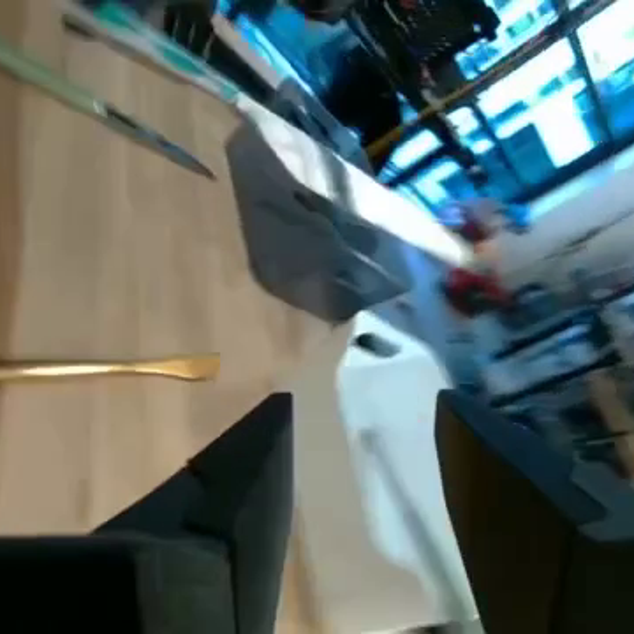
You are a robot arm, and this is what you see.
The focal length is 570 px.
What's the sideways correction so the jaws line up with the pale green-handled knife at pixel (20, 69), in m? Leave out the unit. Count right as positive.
-0.191
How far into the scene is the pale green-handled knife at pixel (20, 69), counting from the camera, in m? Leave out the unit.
0.342
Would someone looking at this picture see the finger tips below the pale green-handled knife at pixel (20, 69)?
yes
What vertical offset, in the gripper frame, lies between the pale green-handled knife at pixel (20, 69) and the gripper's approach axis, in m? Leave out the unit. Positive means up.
0.076
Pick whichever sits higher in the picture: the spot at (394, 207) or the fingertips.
the spot at (394, 207)
